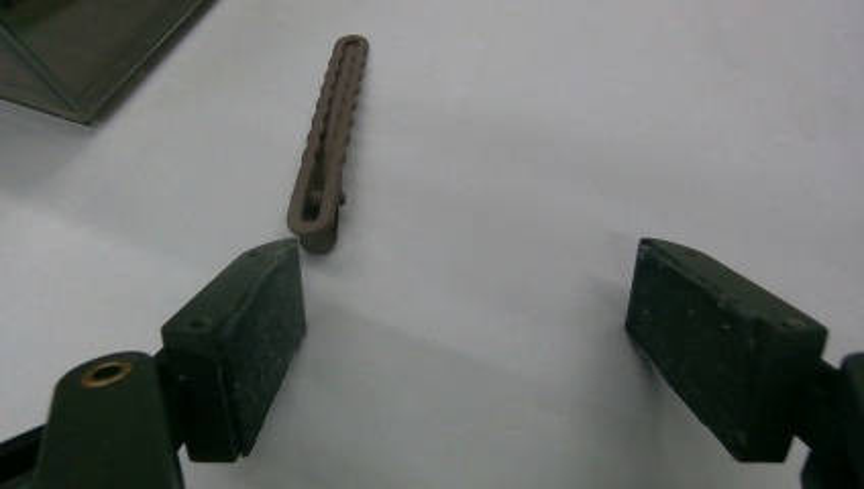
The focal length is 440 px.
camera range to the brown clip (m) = 0.118
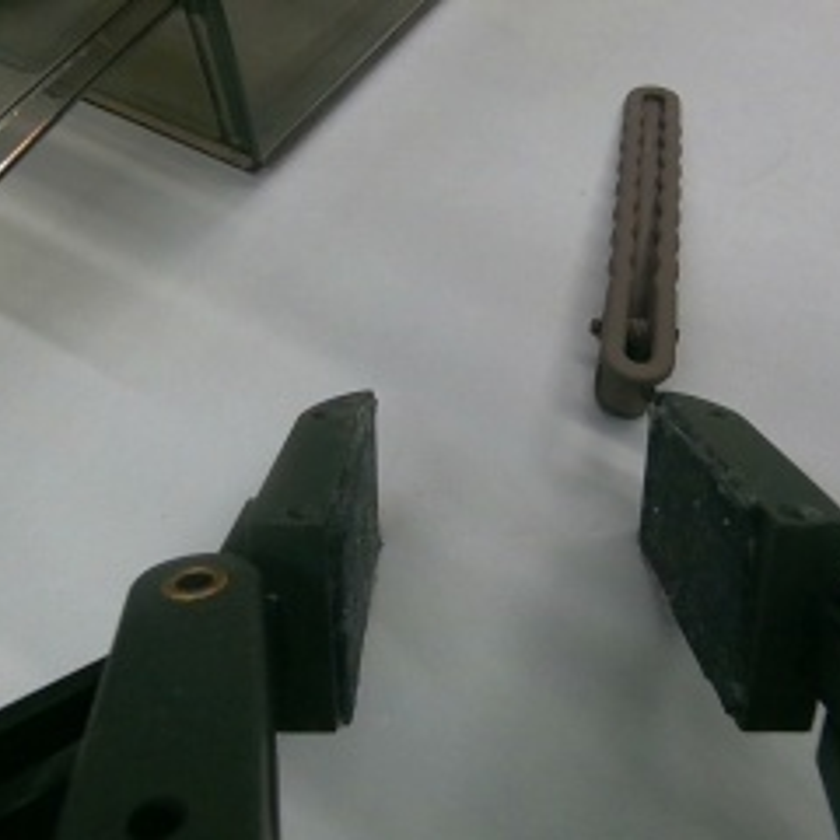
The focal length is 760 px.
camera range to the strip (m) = 0.125
